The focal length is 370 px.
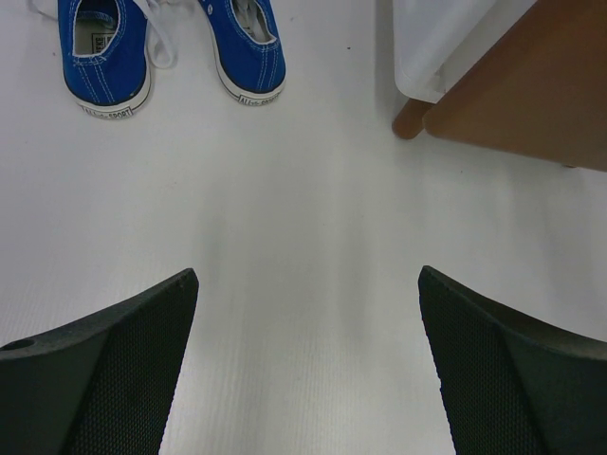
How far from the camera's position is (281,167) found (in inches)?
14.55

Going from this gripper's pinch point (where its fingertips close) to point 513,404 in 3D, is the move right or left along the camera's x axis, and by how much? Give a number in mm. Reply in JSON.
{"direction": "right", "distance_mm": 46}

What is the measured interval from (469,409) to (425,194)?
12.90 inches

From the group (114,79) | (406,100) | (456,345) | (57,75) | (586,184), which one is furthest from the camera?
(586,184)

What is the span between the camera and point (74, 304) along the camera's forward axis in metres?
0.30

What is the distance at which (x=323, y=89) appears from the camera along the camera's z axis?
1.323 ft

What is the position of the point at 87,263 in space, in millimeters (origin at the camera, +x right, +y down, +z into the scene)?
(-183, 28, 305)

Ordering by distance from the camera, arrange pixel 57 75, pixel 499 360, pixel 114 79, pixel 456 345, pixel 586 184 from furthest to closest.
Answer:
pixel 586 184, pixel 57 75, pixel 114 79, pixel 456 345, pixel 499 360

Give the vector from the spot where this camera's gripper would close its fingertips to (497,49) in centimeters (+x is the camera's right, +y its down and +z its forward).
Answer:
(12.2, -13.3, 8.5)

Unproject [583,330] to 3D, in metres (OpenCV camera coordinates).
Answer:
(0.314, 0.116, 0.420)

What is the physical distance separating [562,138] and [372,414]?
0.29 metres

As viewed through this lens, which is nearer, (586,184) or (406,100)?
(406,100)

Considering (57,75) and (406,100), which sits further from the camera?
(406,100)

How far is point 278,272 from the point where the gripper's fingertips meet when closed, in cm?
19.8

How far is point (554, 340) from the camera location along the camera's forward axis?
7.6 centimetres

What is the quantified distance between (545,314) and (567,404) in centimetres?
41.9

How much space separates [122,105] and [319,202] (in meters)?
0.20

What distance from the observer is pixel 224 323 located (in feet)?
1.06

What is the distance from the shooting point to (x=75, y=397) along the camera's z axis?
7.3cm

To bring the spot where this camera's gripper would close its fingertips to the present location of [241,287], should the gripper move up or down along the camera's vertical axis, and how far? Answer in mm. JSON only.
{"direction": "down", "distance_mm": 34}

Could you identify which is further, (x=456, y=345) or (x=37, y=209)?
(x=37, y=209)

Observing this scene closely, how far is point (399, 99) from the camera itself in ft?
1.40

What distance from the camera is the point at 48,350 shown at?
71 mm

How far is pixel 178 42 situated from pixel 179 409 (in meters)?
0.34

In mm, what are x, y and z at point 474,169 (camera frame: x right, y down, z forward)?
(193, -70, 432)

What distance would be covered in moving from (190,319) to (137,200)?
0.22m

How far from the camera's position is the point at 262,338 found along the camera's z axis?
32.8 centimetres
